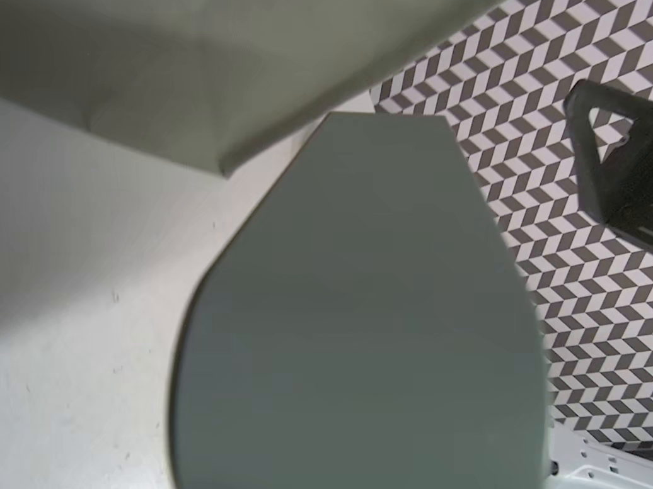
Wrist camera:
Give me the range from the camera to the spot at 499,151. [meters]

0.646 m

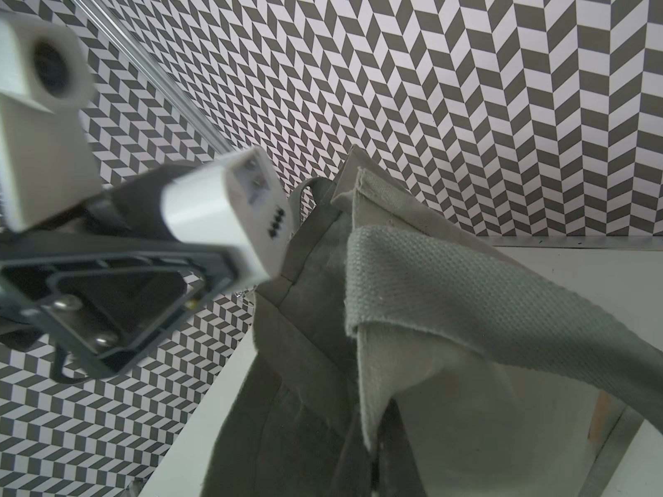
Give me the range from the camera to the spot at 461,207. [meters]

0.483 m

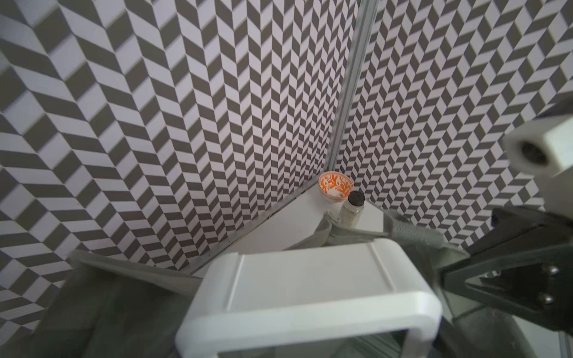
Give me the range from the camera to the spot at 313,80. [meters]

0.453 m

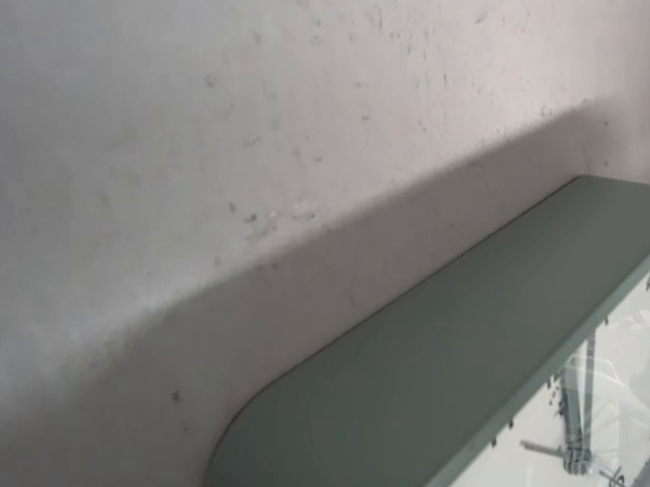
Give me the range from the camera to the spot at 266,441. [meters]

0.100 m

